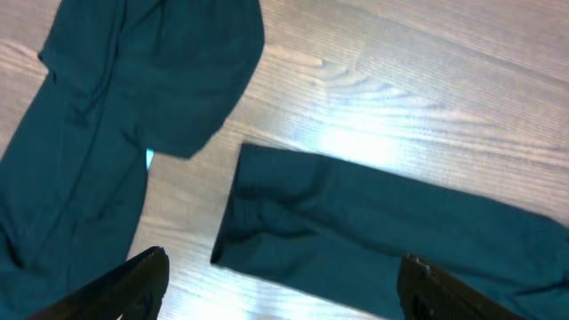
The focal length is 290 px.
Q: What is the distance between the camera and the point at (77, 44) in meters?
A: 0.373 meters or so.
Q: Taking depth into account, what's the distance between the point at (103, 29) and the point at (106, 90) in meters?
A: Around 0.081 meters, point to point.
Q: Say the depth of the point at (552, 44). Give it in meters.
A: Somewhere near 0.416 meters.
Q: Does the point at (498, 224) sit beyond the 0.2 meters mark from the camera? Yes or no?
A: Yes.
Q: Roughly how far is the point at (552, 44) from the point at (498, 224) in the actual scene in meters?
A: Estimated: 0.273 meters.
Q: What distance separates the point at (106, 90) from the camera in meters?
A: Roughly 0.372 meters from the viewpoint.
